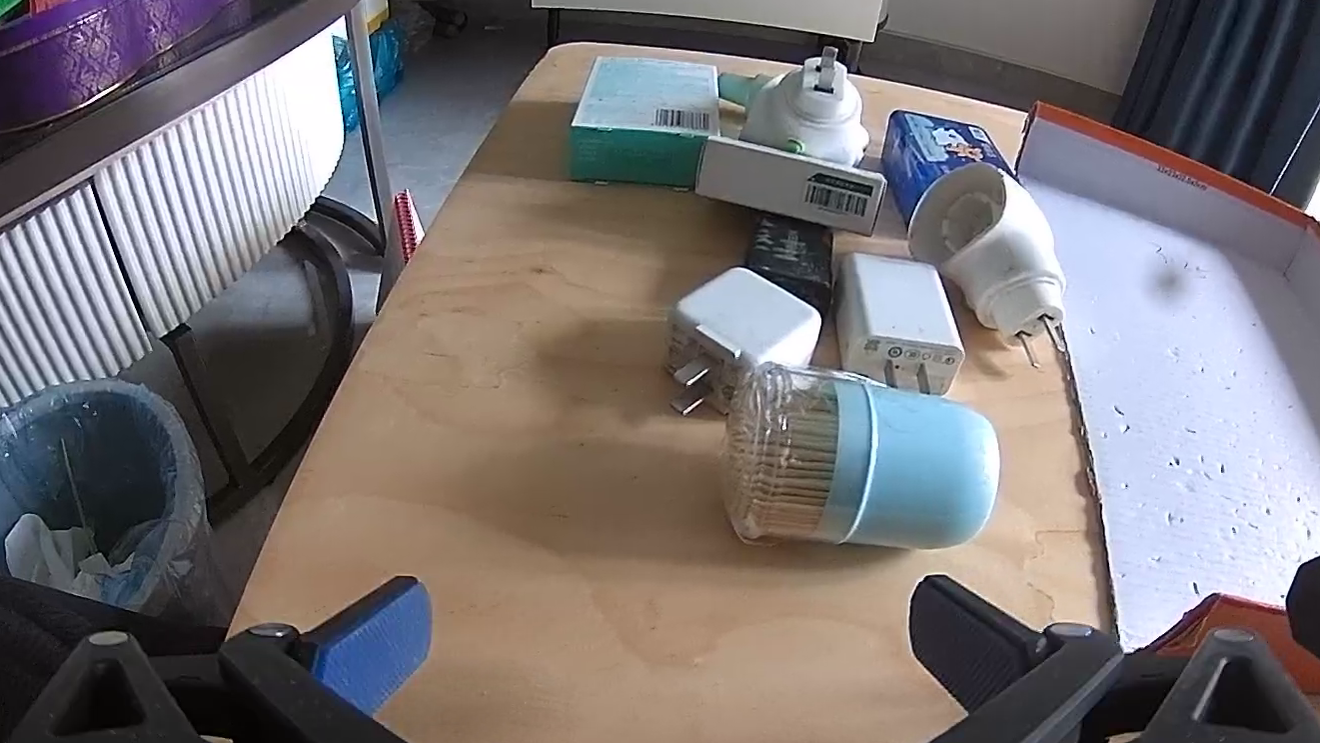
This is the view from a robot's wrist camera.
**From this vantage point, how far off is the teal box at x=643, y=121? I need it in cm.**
About 32.9 cm

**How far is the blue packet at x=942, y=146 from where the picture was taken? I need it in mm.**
About 342 mm

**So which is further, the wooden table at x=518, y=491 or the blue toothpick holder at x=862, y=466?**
The wooden table

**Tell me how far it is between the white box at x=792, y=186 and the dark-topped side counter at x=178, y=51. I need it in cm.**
About 36.1 cm

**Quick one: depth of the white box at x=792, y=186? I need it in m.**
About 0.287 m

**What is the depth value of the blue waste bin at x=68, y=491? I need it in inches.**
About 15.5 in

